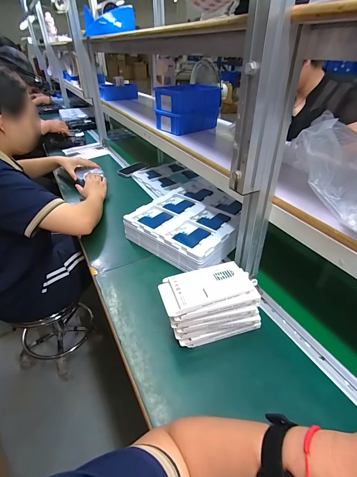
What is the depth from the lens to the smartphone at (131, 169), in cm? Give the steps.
Opposite edges: (119, 175), (147, 164)
Real span across the line of sight ≈ 13.8 cm
Span in pixels = √((147 - 119)² + (175 - 164)²) = 30 px
Focal length ≈ 260 px
Distance = focal length · real span / span in pixels = 260 · 13.8 / 30 = 119.6 cm
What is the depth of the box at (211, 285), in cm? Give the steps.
Opposite edges: (163, 302), (247, 273)
Real span across the line of sight ≈ 16.0 cm
Span in pixels = √((247 - 163)² + (302 - 273)²) = 89 px
Distance = focal length · real span / span in pixels = 260 · 16.0 / 89 = 46.7 cm
